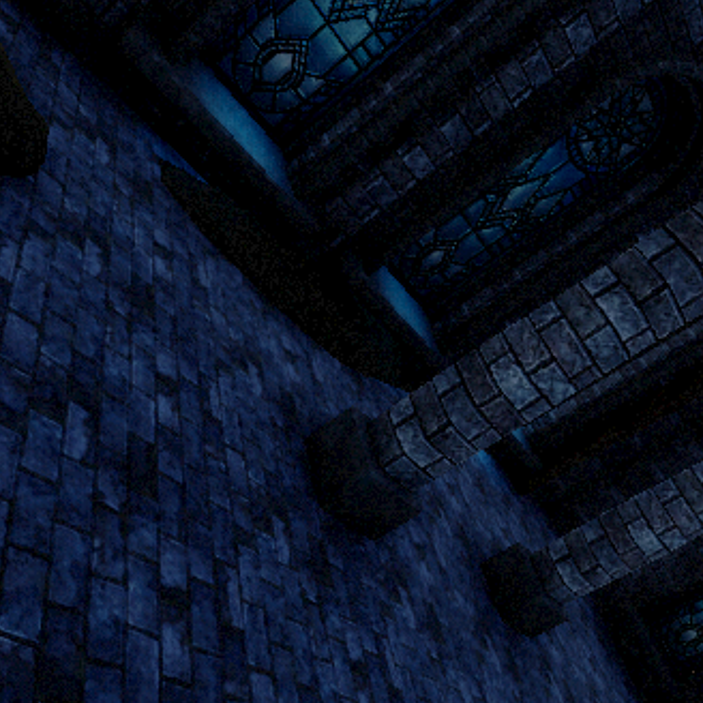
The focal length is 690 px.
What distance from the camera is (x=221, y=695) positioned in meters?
2.97

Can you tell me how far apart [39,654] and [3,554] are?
0.40 metres

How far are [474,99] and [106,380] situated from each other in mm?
5084

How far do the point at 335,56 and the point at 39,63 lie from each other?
2825mm

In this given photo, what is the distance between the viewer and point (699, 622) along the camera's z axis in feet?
34.1

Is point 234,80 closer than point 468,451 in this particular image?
No

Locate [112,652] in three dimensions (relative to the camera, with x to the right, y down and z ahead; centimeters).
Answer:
(-95, 121, 264)

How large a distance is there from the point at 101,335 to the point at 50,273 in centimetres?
43

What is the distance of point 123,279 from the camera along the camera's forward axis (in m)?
4.57

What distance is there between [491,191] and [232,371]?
4.73 metres

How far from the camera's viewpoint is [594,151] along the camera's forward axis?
841cm

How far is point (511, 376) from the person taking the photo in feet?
15.1

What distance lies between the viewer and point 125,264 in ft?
15.5

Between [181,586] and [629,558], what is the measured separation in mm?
4990

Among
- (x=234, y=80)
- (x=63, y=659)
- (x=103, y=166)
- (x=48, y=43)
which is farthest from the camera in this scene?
(x=234, y=80)

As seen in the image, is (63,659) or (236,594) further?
(236,594)

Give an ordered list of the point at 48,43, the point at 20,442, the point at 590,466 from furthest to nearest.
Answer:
the point at 590,466 → the point at 48,43 → the point at 20,442

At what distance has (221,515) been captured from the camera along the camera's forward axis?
384cm

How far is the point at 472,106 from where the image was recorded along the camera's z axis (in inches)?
285

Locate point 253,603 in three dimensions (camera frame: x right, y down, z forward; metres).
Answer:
(-0.52, 1.37, 3.58)

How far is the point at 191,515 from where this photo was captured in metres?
3.62

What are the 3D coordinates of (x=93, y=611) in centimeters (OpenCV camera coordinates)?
(-104, 106, 269)

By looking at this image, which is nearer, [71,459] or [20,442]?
[20,442]
